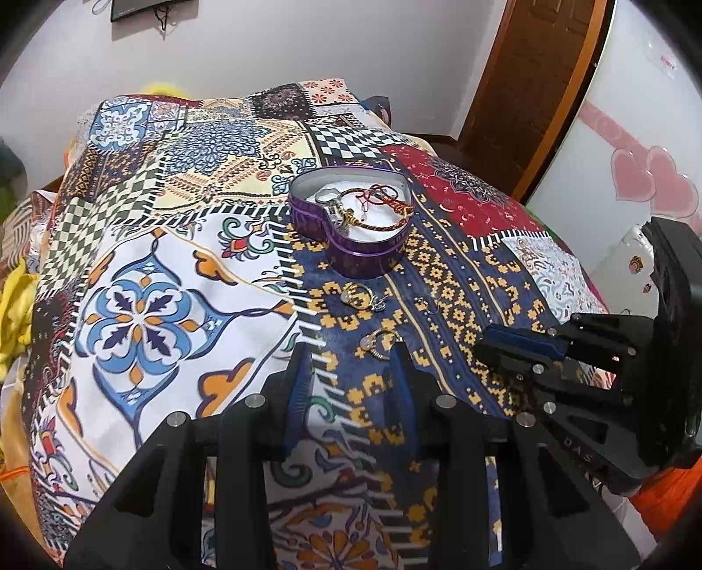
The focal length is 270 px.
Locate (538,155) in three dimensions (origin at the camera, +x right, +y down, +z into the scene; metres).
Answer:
(0.792, -0.541, 0.852)

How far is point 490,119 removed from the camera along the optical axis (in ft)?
4.997

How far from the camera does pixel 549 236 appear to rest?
0.272 m

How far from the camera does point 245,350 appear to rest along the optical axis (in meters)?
0.130

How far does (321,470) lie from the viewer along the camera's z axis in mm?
89

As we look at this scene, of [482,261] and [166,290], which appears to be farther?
[482,261]

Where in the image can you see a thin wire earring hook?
(427,304)

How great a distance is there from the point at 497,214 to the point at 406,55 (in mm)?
1618

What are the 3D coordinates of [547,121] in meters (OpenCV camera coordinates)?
(1.229, -1.015, 1.130)

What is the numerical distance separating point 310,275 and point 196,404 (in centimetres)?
11.5

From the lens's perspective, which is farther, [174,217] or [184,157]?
[184,157]

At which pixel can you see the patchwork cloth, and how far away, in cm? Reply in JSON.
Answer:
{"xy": [176, 272], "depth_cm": 14.9}

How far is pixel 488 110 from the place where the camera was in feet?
4.927

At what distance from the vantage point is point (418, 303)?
0.583 feet

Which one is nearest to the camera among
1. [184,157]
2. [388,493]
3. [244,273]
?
[388,493]

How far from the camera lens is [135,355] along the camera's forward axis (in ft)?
0.325

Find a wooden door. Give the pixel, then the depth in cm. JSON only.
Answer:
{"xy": [527, 88], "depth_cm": 114.3}

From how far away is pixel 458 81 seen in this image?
1.479m

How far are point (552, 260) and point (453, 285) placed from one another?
13.6 cm

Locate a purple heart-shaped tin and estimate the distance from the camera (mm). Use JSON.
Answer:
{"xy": [351, 252], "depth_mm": 172}

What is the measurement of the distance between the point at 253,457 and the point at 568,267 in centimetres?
31.2
